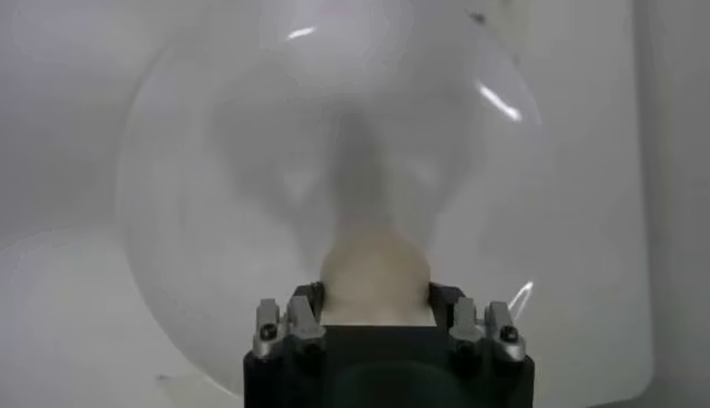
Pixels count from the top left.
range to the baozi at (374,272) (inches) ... 9.0
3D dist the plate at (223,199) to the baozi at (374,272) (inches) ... 4.6
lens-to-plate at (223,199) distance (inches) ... 10.1
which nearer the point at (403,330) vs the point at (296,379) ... point at (296,379)
